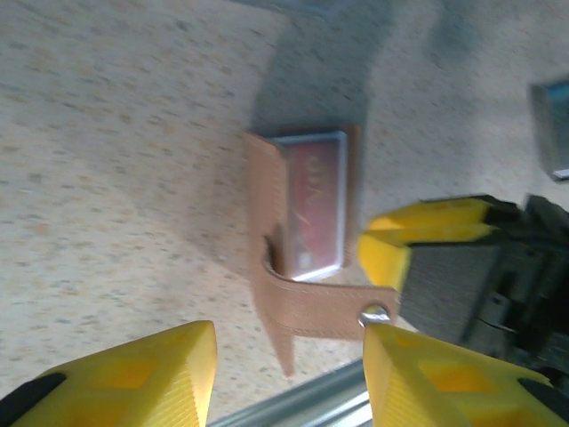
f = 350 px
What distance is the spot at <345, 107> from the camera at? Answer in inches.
Looks like 8.9 inches.

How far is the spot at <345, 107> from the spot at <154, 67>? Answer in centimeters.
I get 11.9 centimeters.

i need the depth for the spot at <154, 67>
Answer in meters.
The camera is 0.164 meters from the spot at <154, 67>.

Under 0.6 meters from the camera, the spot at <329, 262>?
yes

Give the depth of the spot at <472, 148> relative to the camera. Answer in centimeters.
30.5 centimeters.

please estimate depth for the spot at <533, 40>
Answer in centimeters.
30.4 centimeters from the camera.

